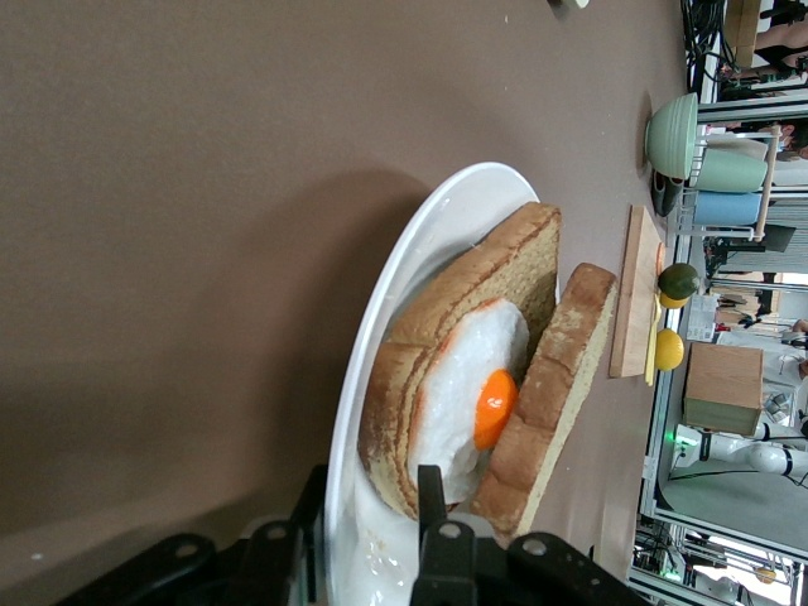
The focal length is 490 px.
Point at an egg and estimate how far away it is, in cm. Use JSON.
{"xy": [470, 390], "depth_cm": 19.4}
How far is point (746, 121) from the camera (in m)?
1.201
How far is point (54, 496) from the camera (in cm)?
10.7
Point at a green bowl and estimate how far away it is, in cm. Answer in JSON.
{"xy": [672, 126], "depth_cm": 68.2}
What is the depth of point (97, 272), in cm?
10.9
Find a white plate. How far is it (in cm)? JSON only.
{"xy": [371, 542], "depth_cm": 18.1}
